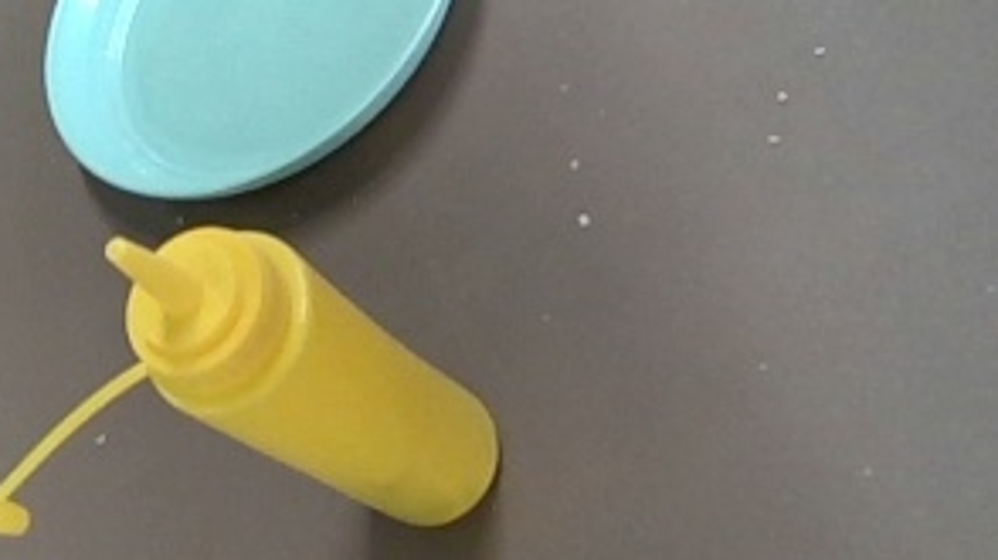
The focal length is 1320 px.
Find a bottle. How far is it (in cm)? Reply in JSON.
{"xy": [249, 344], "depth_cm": 31.2}
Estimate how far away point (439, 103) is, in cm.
50.0
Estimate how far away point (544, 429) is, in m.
0.424
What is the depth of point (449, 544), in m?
0.422
